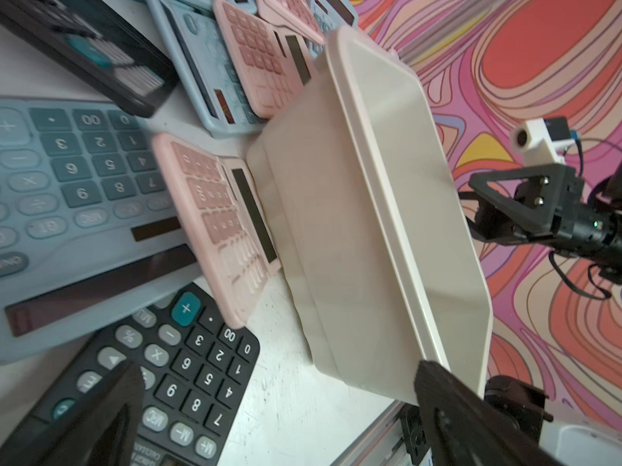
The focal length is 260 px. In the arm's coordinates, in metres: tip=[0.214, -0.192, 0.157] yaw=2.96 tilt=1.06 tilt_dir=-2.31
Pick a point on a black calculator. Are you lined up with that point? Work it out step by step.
Black calculator: at (196, 358)
Spot straight below the gripper: (169, 357)
Offset right in the picture ≈ 0.022 m
Offset up in the picture ≈ -0.002 m
Picture right, in the arm's axes = (cos(yaw), sin(yaw)) = (cos(2.96), sin(2.96)) = (-0.984, 0.181)
Picture up, in the arm's axes = (-sin(yaw), cos(yaw)) = (-0.181, -0.984)
Move = offset right · picture right + offset up · picture up = 0.022 · (-0.984, 0.181) + (-0.002) · (-0.181, -0.984) = (-0.021, 0.006) m
Goal = tip + move = (0.214, -0.192) + (-0.021, 0.006) = (0.193, -0.186) m
Length of the move = √((-0.021)² + 0.006²) = 0.022 m
Lined up (within 0.02 m)? 0.022 ≥ 0.02, so no
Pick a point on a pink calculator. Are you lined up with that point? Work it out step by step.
Pink calculator: at (210, 181)
Spot straight below the gripper: (169, 357)
Offset right in the picture ≈ -0.006 m (as if seen from straight overhead; perspective puts the point's pixel right of the landing spot)
Offset up in the picture ≈ 0.109 m
Picture right, in the arm's axes = (cos(yaw), sin(yaw)) = (cos(2.96), sin(2.96)) = (-0.984, 0.181)
Picture up, in the arm's axes = (-sin(yaw), cos(yaw)) = (-0.181, -0.984)
Move = offset right · picture right + offset up · picture up = -0.006 · (-0.984, 0.181) + 0.109 · (-0.181, -0.984) = (-0.014, -0.108) m
Goal = tip + move = (0.214, -0.192) + (-0.014, -0.108) = (0.200, -0.300) m
Length of the move = √((-0.014)² + (-0.108)²) = 0.109 m
Lined up (within 0.02 m)? 0.109 ≥ 0.02, so no
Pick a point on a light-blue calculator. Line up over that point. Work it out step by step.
Light-blue calculator: at (186, 25)
Spot straight below the gripper: (169, 357)
Offset right in the picture ≈ -0.034 m (as if seen from straight overhead; perspective puts the point's pixel right of the landing spot)
Offset up in the picture ≈ 0.268 m
Picture right, in the arm's axes = (cos(yaw), sin(yaw)) = (cos(2.96), sin(2.96)) = (-0.984, 0.181)
Picture up, in the arm's axes = (-sin(yaw), cos(yaw)) = (-0.181, -0.984)
Move = offset right · picture right + offset up · picture up = -0.034 · (-0.984, 0.181) + 0.268 · (-0.181, -0.984) = (-0.015, -0.270) m
Goal = tip + move = (0.214, -0.192) + (-0.015, -0.270) = (0.199, -0.462) m
Length of the move = √((-0.015)² + (-0.270)²) = 0.270 m
Lined up already (within 0.02 m)? 0.270 ≥ 0.02, so no
